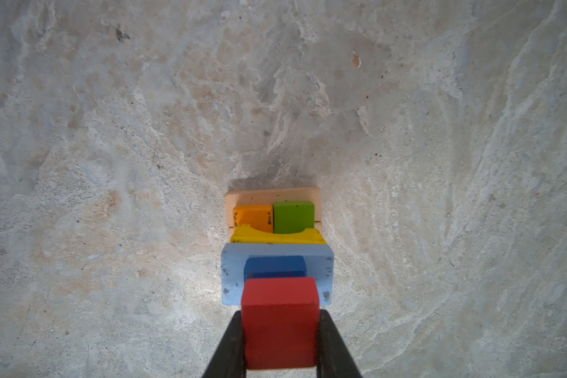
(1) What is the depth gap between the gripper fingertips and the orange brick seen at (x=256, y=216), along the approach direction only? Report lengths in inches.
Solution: In the pointing direction, the distance still to close between the jaws and the orange brick seen at (x=256, y=216) is 2.9 inches.
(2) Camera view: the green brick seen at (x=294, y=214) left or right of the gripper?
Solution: Aligning the TCP with the green brick seen at (x=294, y=214) requires a shift to the right.
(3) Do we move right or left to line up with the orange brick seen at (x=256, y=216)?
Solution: To line up with the orange brick seen at (x=256, y=216), the gripper must shift left.
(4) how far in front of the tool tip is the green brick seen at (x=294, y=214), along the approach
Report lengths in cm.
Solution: The approach depth from the fingertips to the green brick seen at (x=294, y=214) is about 7.4 centimeters.
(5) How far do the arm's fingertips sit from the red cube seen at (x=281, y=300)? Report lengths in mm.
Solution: The red cube seen at (x=281, y=300) lies roughly 17 millimeters from the fingertips.
